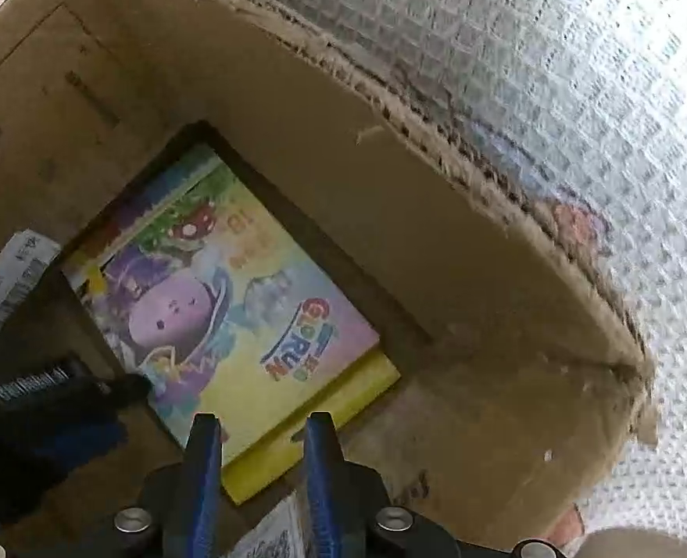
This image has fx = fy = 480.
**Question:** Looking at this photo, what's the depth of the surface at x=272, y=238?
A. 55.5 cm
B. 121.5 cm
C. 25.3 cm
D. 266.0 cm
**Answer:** C

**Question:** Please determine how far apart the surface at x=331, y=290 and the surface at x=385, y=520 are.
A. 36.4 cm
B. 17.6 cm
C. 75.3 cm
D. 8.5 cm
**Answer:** B

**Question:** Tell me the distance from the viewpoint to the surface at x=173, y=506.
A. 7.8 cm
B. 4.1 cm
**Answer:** A

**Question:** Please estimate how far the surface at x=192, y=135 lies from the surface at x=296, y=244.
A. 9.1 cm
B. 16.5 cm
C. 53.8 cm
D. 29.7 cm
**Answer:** A

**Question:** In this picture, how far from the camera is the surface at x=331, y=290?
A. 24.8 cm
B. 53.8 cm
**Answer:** A

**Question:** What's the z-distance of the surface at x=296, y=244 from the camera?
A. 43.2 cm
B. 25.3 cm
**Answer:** B

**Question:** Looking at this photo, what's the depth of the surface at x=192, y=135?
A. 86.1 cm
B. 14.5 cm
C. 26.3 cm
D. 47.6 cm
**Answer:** C

